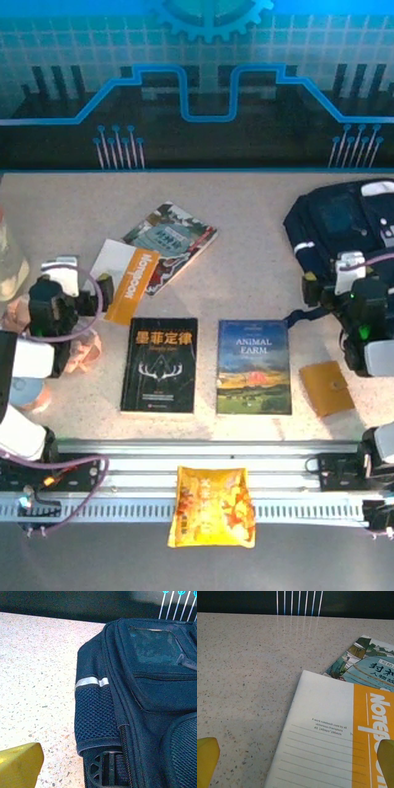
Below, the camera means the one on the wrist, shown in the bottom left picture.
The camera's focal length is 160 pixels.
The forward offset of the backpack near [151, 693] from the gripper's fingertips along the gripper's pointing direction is 7.8 cm.
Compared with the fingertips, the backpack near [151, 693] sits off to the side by 3.1 cm right.
